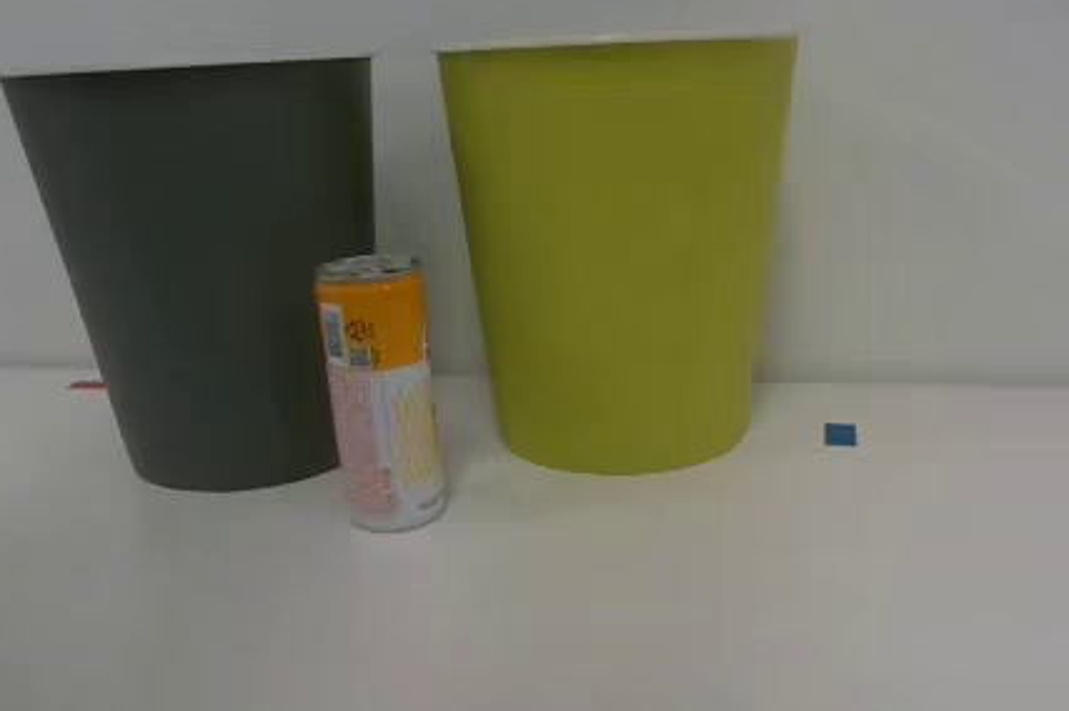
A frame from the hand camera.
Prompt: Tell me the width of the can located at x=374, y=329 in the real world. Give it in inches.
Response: I'd put it at 2.0 in.

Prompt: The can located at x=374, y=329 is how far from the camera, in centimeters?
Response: Depth: 46.4 cm.

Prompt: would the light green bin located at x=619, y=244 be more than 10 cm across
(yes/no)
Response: yes

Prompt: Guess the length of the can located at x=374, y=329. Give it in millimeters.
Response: Best guess, 138 mm.

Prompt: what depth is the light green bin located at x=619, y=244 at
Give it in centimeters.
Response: Somewhere near 49.8 cm.

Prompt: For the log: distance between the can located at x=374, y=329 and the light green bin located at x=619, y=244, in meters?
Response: Just about 0.133 m.

